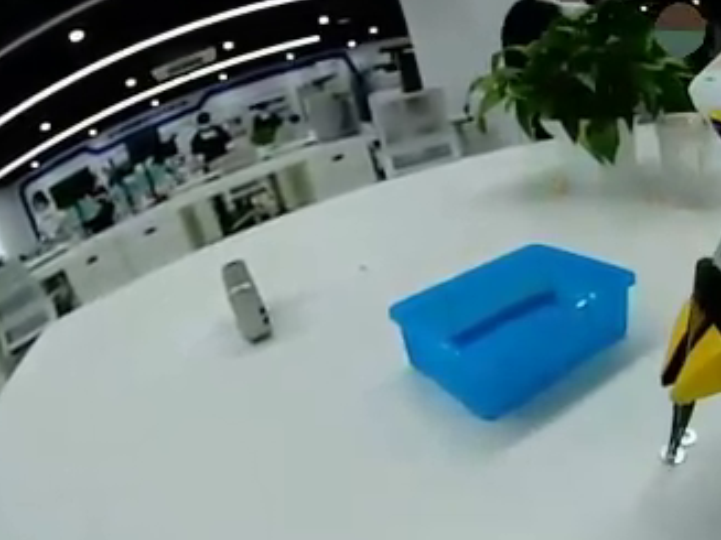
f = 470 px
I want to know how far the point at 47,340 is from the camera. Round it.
85 centimetres
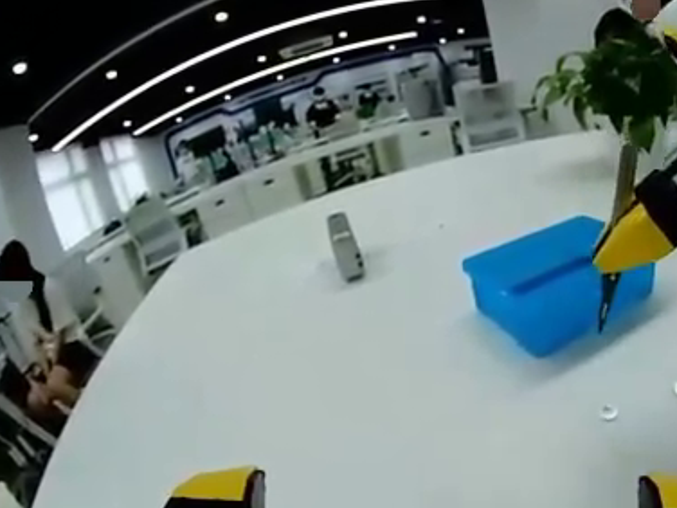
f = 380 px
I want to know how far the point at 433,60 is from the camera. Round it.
457 centimetres
